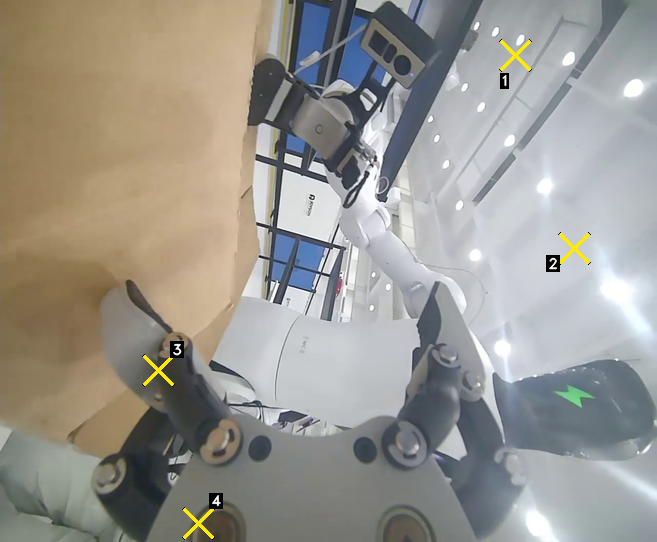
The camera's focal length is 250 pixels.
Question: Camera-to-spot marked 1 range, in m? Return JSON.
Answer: {"value_m": 3.46}

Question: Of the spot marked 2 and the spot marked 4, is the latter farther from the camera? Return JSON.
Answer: {"value": false}

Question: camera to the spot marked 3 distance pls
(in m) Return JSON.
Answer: {"value_m": 0.07}

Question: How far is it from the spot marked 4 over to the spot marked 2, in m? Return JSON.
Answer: {"value_m": 4.46}

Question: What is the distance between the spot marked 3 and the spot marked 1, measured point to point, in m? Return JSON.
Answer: {"value_m": 5.80}

